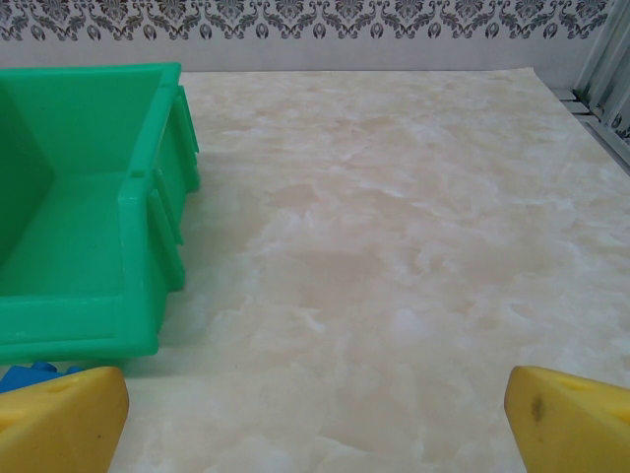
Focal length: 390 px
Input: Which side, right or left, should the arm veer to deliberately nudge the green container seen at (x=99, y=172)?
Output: left
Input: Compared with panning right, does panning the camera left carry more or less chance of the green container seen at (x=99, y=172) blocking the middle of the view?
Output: more
